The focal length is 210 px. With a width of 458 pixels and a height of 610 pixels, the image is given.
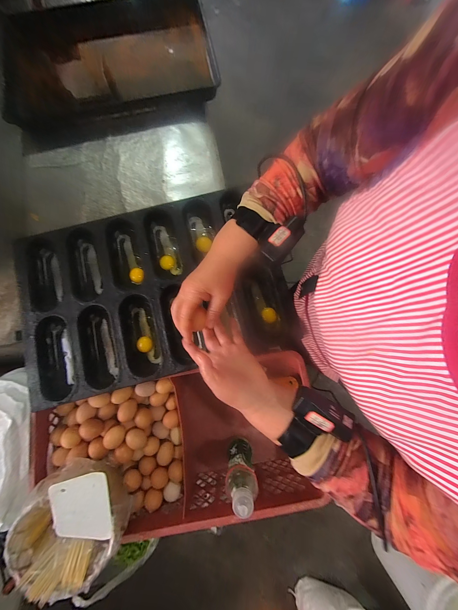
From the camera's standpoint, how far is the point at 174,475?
0.52 meters

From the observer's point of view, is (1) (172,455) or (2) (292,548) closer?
(1) (172,455)

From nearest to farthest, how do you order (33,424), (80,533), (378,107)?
(378,107), (80,533), (33,424)

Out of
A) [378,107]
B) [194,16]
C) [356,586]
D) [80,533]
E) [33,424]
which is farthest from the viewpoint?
[356,586]

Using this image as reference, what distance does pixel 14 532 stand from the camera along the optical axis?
1.187ft

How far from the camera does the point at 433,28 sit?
149mm

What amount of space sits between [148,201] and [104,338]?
1.232 ft

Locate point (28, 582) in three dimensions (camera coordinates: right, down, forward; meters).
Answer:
(-0.344, 0.477, 0.355)

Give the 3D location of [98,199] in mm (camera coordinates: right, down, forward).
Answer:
(-355, -286, 562)

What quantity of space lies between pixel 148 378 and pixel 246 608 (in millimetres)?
1289

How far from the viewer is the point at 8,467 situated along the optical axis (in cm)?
45.2

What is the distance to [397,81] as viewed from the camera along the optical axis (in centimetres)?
17.4

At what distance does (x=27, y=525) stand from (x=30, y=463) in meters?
0.12

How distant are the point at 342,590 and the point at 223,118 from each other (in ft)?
9.45

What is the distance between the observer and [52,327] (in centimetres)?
49.8

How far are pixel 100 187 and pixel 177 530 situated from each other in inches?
33.11

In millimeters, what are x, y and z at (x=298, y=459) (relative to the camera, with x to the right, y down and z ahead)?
(85, 191, 255)

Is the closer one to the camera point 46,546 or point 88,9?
point 46,546

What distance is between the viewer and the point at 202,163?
0.58 meters

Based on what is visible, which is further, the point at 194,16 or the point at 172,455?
the point at 194,16

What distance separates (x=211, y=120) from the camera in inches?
66.20

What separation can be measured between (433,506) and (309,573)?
1.39m

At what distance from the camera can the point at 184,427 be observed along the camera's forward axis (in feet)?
2.00
